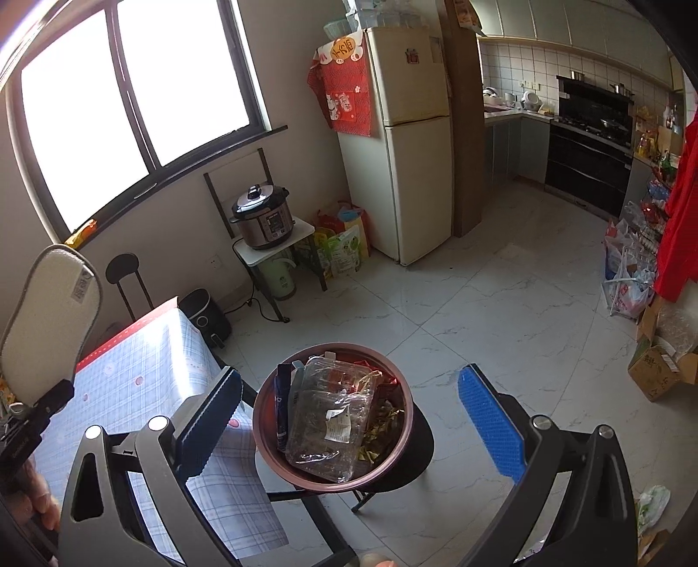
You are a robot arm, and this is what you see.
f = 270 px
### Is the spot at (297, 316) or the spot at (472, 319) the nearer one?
the spot at (472, 319)

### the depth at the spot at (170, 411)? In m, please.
approximately 0.36 m

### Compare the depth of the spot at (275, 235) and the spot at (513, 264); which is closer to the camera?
the spot at (275, 235)

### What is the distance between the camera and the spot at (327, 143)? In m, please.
approximately 1.51 m

